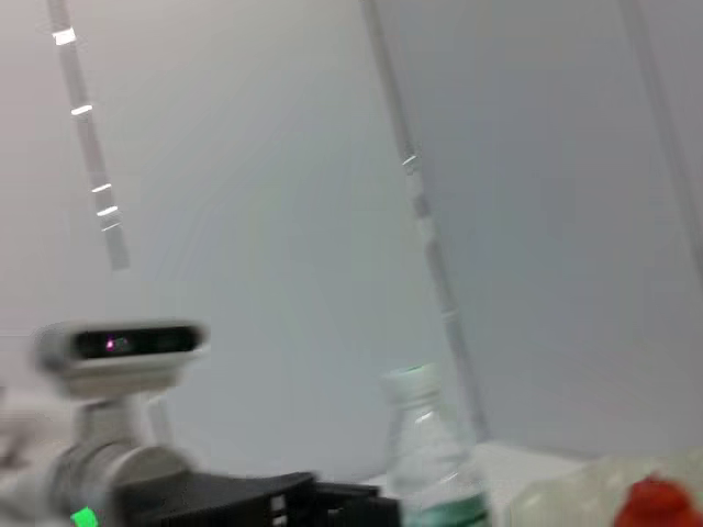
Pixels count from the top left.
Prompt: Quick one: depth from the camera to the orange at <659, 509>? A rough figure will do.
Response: 41 centimetres

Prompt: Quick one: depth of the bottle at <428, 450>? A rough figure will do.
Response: 42 centimetres

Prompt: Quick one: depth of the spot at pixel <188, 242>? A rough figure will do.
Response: 81 centimetres

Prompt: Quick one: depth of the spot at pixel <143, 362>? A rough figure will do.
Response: 35 centimetres

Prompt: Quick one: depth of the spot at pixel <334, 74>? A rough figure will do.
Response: 90 centimetres

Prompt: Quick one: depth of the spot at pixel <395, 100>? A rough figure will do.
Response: 92 centimetres

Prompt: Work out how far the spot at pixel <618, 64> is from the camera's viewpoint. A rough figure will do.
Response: 59 centimetres

